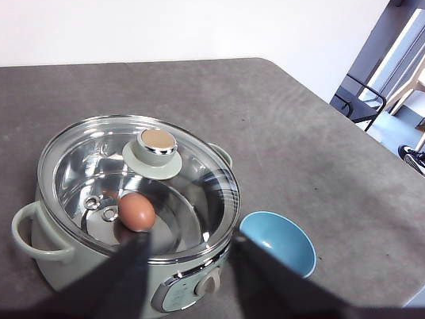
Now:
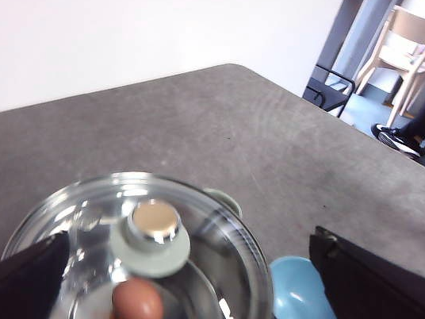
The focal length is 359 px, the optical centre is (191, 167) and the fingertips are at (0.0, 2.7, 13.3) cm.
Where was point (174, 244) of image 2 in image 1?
[169, 162]
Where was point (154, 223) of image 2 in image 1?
[157, 143]
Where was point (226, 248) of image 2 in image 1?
[211, 184]
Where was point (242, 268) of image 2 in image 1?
[219, 197]
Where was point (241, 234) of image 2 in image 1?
[224, 173]
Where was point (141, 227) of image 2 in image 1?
[146, 142]
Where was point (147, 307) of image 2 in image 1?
[143, 214]
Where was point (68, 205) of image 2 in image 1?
[98, 131]
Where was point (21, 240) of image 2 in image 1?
[61, 142]
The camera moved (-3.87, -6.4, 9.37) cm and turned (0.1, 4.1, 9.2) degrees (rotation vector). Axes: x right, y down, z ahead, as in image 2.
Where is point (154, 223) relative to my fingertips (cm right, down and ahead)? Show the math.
In image 1: (157, 143)
Lens distortion: small
With the camera's turn undone = (157, 143) rotated by (-0.1, -4.1, -9.2) degrees = (128, 151)
Parallax in y = 151 - 223 = -72 px
Pixels from centre = 151 - 167 = -16 px
Depth = (focal length × move down - pixels from centre × move ahead) / parallax = (359 × (-6.4) - (-16) × 9.37) / (-72) = (-2297.6 - (-149.92)) / (-72) = -2147.68 / (-72) = 29.8 cm
Right of the camera = (x - centre x) × depth / focal length = (154 - 191) × 29.8 / 359 = -3.1 cm
Down from the camera = (y - centre y) × depth / focal length = (223 - 167) × 29.8 / 359 = 4.6 cm
From the fingertips = (right, down, depth) - fingertips = (-3.1, 4.6, 29.8) - (0.0, 2.7, 13.3) = (-3.1, 1.9, 16.5) cm
If I closed now, would that point be between the fingertips? no
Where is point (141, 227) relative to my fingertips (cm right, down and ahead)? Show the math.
In image 1: (146, 142)
Lens distortion: small
With the camera's turn undone = (146, 142) rotated by (-0.1, -4.1, -9.2) degrees = (116, 152)
Parallax in y = 152 - 227 = -75 px
Pixels from centre = 152 - 167 = -15 px
Depth = (focal length × move down - pixels from centre × move ahead) / parallax = (359 × (-6.4) - (-15) × 9.37) / (-75) = (-2297.6 - (-140.55)) / (-75) = -2157.05 / (-75) = 28.8 cm
Right of the camera = (x - centre x) × depth / focal length = (141 - 191) × 28.8 / 359 = -4.0 cm
Down from the camera = (y - centre y) × depth / focal length = (227 - 167) × 28.8 / 359 = 4.8 cm
From the fingertips = (right, down, depth) - fingertips = (-4.0, 4.8, 28.8) - (0.0, 2.7, 13.3) = (-4.0, 2.1, 15.5) cm
If I closed now, would that point be between the fingertips? no
